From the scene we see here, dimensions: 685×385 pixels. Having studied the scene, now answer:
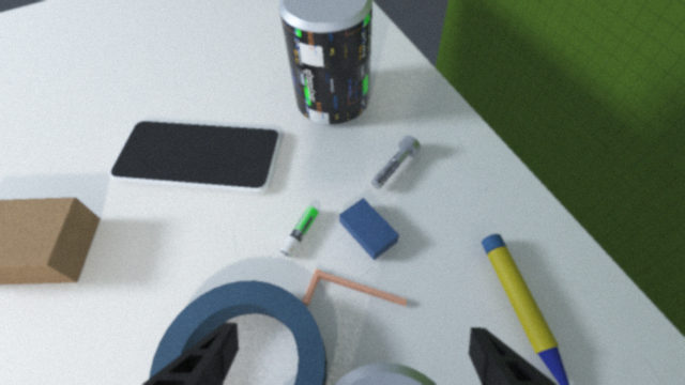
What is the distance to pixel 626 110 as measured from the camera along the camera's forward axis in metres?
0.569

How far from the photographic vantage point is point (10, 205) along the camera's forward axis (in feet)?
0.991

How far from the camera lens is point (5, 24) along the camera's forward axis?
1.618 ft

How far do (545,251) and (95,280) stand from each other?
1.142 ft

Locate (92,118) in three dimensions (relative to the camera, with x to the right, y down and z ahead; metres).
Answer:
(-0.253, -0.075, 0.399)

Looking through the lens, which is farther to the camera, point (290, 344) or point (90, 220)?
point (90, 220)

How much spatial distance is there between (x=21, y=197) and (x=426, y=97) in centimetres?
38.6

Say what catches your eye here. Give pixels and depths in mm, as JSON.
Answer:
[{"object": "bolt", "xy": [406, 151], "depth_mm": 344}, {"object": "can", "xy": [329, 57], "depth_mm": 310}, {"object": "phone", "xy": [198, 156], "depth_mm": 357}, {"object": "block", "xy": [368, 228], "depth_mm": 306}, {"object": "marker", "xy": [524, 306], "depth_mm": 268}, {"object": "battery", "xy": [299, 231], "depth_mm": 310}]

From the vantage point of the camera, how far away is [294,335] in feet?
0.834

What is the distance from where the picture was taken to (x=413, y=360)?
0.266 metres

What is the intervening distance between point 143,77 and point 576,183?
70.5 centimetres

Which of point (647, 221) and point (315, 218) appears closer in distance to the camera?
point (315, 218)

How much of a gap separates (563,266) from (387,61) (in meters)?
0.266

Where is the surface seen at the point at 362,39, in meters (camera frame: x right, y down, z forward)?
(0.016, -0.122, 0.312)

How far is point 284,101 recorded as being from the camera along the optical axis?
403 mm

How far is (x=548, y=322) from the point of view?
0.905 ft

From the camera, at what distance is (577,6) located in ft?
1.891

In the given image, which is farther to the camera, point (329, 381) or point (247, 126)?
point (247, 126)
